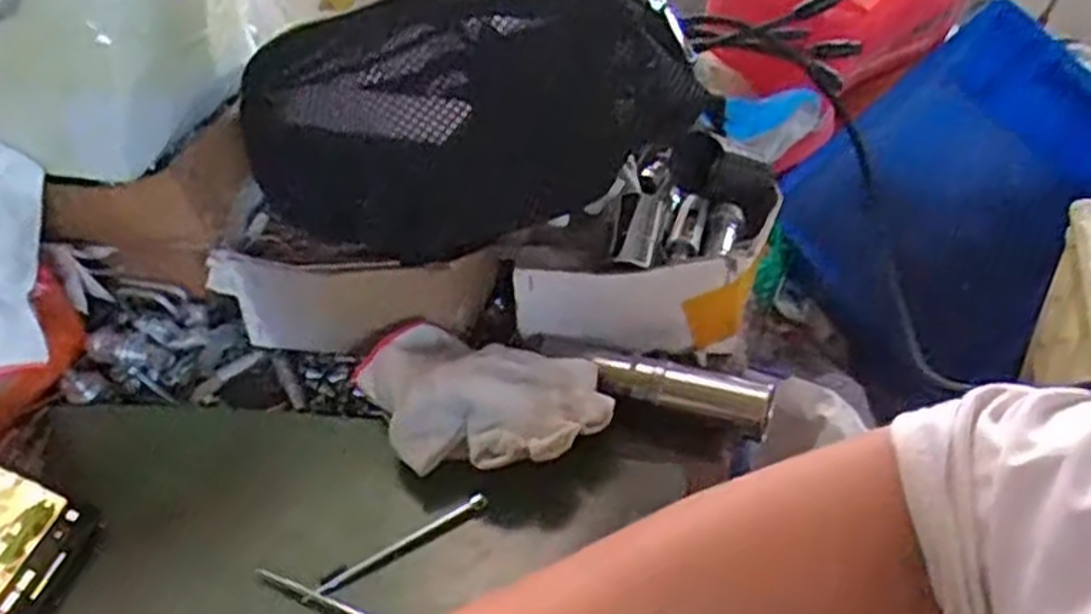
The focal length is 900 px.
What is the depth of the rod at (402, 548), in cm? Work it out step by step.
Opposite edges: (319, 592), (486, 497)
Physical size ≈ 8.5 cm
Size in pixels = sqrt((486 - 319)^2 + (592 - 497)^2) = 192 px
Distance = focal length * physical size / size in pixels = 900 * 8.5 / 192 = 39.8 cm
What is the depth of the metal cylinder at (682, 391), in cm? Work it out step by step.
Opposite edges: (589, 358), (771, 402)
Physical size ≈ 9.4 cm
Size in pixels = sqrt((771 - 589)^2 + (402 - 358)^2) = 187 px
Distance = focal length * physical size / size in pixels = 900 * 9.4 / 187 = 45.2 cm
